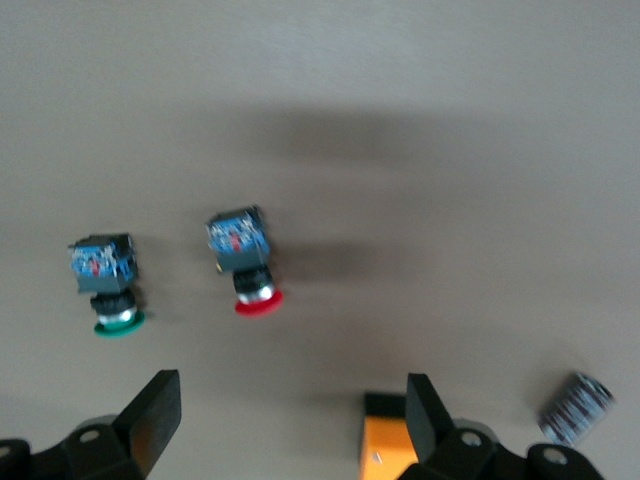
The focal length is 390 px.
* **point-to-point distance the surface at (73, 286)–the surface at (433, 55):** 33.5 cm
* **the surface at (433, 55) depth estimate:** 24.7 cm
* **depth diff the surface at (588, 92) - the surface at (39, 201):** -4.6 cm
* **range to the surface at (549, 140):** 26.4 cm
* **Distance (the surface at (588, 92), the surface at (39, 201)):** 40.3 cm
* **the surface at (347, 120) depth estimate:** 26.5 cm
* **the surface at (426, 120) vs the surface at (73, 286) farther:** the surface at (73, 286)
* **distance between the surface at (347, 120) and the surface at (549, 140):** 14.0 cm
